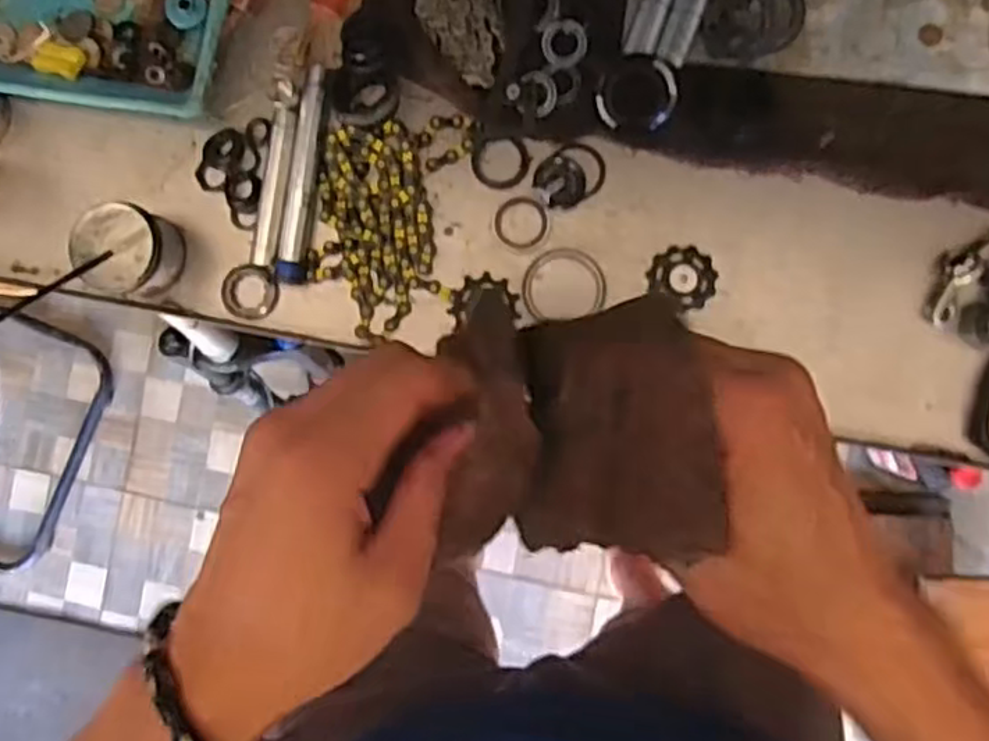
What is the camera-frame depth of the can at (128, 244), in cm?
52.6
